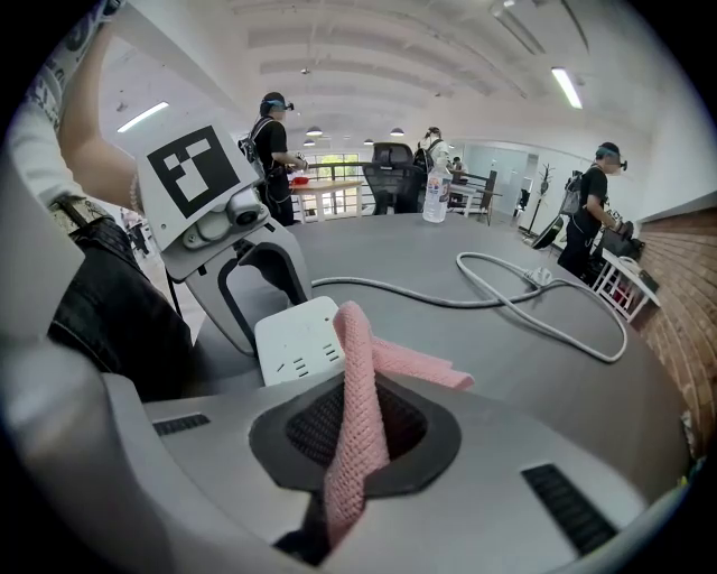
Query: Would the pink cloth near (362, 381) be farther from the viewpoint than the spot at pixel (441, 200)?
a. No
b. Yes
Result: a.
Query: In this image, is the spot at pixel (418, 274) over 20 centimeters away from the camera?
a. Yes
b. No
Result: a.
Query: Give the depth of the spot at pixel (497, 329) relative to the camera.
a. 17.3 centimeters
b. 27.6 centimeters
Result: a.
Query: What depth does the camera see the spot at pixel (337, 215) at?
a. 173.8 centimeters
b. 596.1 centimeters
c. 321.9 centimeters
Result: c.
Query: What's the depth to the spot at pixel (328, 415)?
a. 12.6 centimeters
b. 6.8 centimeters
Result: b.
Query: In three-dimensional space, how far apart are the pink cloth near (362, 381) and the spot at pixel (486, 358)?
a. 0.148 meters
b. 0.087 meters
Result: a.
